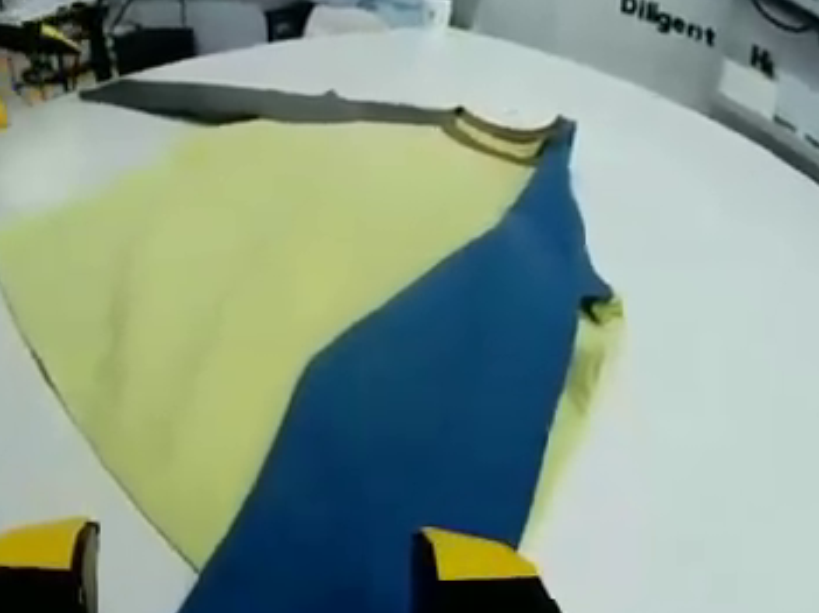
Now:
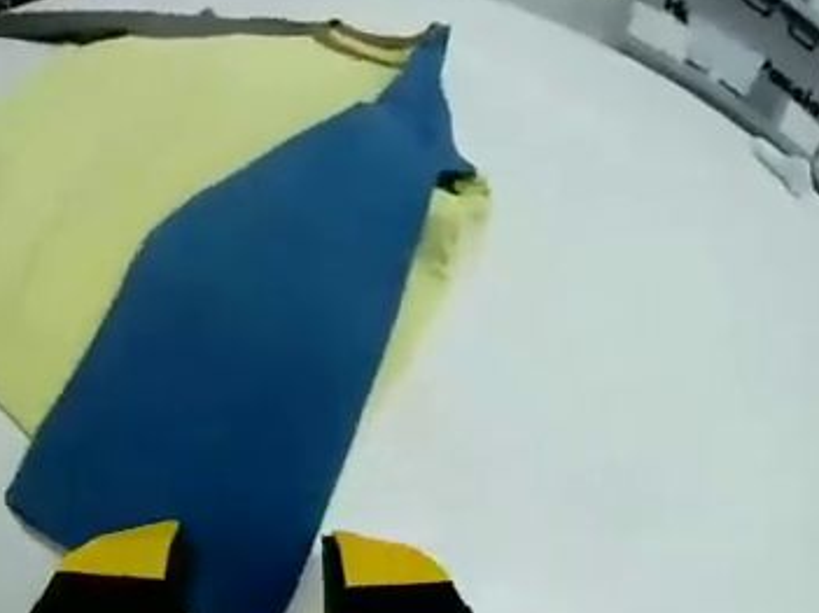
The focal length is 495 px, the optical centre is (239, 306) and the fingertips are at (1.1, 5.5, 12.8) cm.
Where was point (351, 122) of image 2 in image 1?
[490, 230]
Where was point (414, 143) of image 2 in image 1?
[552, 257]
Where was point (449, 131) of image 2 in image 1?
[584, 246]
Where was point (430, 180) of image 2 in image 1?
[573, 306]
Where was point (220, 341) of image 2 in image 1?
[387, 479]
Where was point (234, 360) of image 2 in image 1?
[401, 499]
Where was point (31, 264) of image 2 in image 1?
[186, 377]
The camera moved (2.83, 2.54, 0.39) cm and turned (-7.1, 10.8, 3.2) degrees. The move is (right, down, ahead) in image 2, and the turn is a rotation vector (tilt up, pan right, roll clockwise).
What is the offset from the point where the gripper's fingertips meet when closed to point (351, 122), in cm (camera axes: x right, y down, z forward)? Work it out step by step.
Match in image 1: (490, 230)
Lens distortion: too large to triangulate
Depth ≈ 23.5 cm
Right of the camera ≈ 5.7 cm
Down from the camera ≈ -9.4 cm
From the fingertips = (right, down, depth) − fingertips = (5.7, -9.4, 23.5) − (1.1, 5.5, 12.8) = (4.6, -14.9, 10.7) cm
Between the fingers? no
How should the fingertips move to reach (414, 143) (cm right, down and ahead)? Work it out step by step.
Match in image 1: (552, 257)
Lens distortion: too large to triangulate
Depth ≈ 23.8 cm
Right of the camera ≈ 9.2 cm
Down from the camera ≈ -8.6 cm
From the fingertips = (right, down, depth) − fingertips = (9.2, -8.6, 23.8) − (1.1, 5.5, 12.8) = (8.1, -14.1, 11.0) cm
Between the fingers? no
